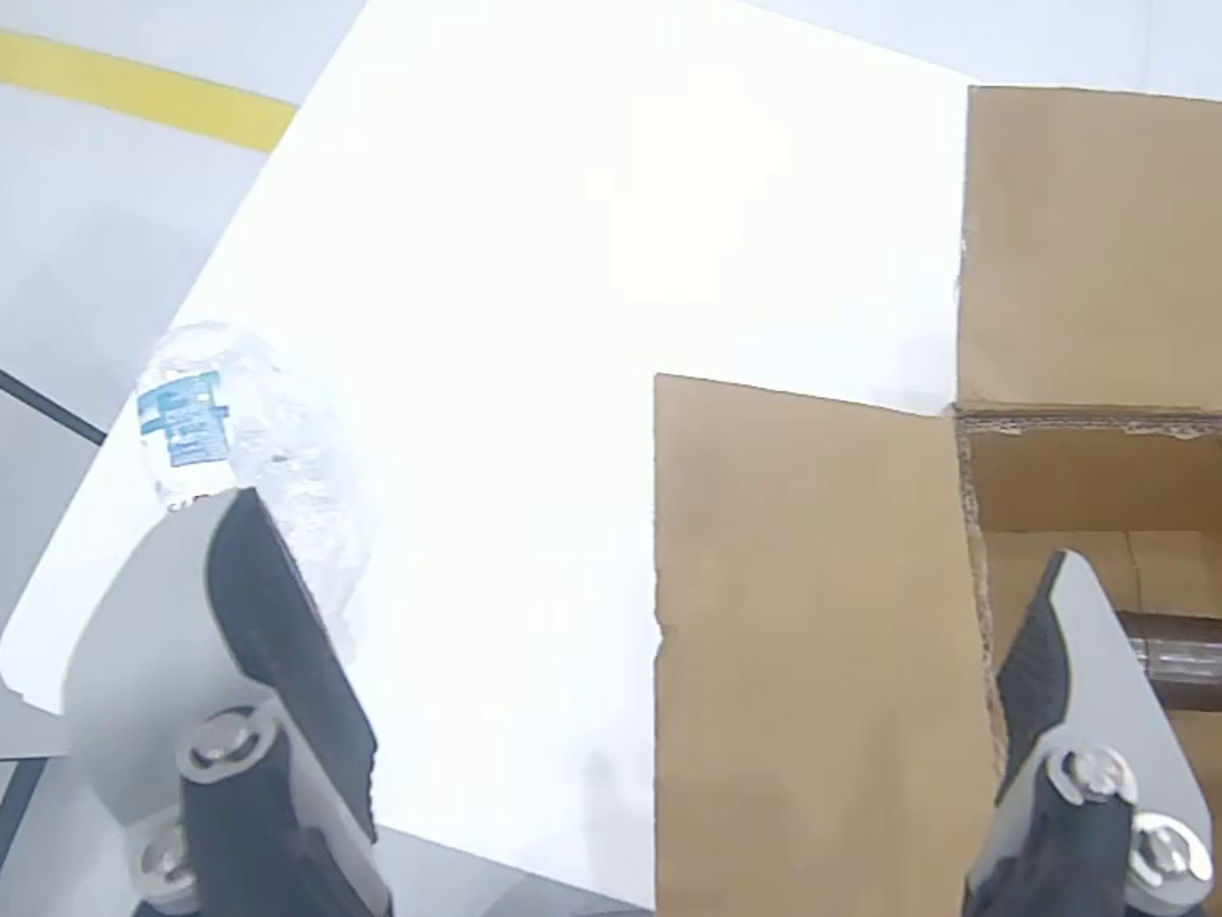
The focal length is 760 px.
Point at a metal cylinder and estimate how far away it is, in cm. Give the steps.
Pixel: (1194, 660)
Edge pixels: (1184, 615), (1184, 711)
Size in pixels = 711 − 615 = 96 px
Physical size ≈ 5.1 cm
Distance = focal length × physical size / size in pixels = 760 × 5.1 / 96 = 40.4 cm
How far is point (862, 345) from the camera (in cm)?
48.4
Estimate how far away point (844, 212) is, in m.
0.507
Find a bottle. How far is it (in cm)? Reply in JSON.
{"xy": [226, 415], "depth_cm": 37.6}
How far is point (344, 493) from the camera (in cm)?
40.8
